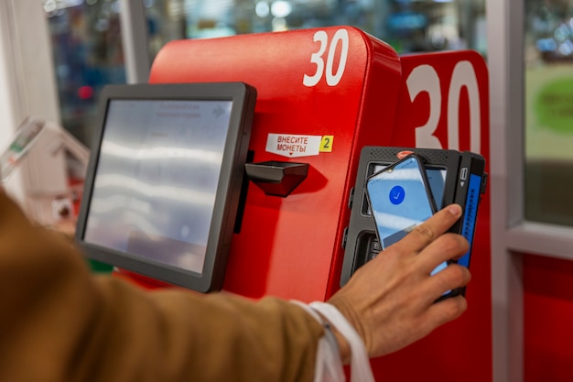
**Question:** For this image, determine the depth of the payment card reader.
a) 66.7 centimeters
b) 31.4 centimeters
c) 97.2 centimeters
d) 45.7 centimeters
**Answer:** c)

**Question:** What's the distance between the smartphone seen at (401, 201) and the touchscreen monitor seen at (167, 180)?
a) 16.6 centimeters
b) 74.8 centimeters
c) 35.3 centimeters
d) 158.5 centimeters
**Answer:** c)

**Question:** The surface at (537, 245) is how far from the payment card reader seen at (443, 189)?
a) 25.2 centimeters
b) 47.2 centimeters
**Answer:** b)

**Question:** depth from camera for the smartphone seen at (401, 201)
a) 98.8 centimeters
b) 215.2 centimeters
**Answer:** a)

**Question:** Find the depth of the touchscreen monitor.
a) 69.5 centimeters
b) 119.7 centimeters
**Answer:** b)

**Question:** Report the depth value at the surface at (500, 306).
a) 143.9 centimeters
b) 314.2 centimeters
**Answer:** a)

**Question:** Tell me the distance from the viewpoint to the surface at (537, 245).
a) 138.3 centimeters
b) 72.2 centimeters
c) 37.7 centimeters
d) 19.7 centimeters
**Answer:** a)

